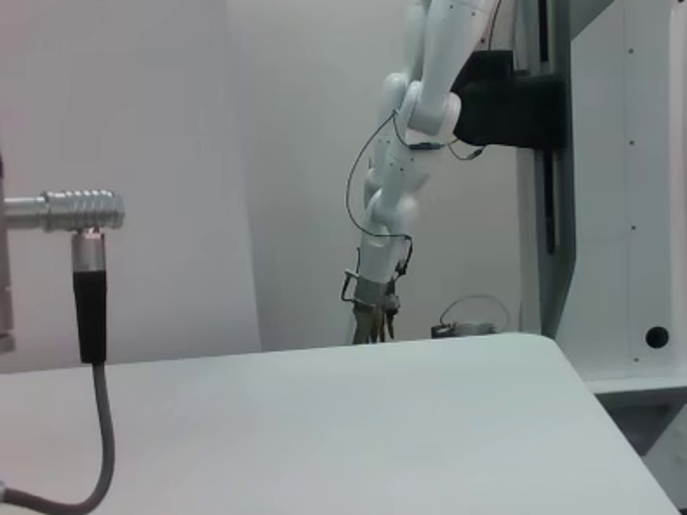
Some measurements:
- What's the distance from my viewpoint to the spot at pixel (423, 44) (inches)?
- Approx. 79.2 inches.
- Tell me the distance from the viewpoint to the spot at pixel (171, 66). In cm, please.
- Approx. 74.2 centimetres.
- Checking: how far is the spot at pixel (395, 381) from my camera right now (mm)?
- Approx. 654 millimetres.
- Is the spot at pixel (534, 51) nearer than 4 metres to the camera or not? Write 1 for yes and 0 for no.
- 1
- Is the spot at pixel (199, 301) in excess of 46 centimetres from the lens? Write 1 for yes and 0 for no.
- 1
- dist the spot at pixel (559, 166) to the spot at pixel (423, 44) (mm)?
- Approx. 346 millimetres.
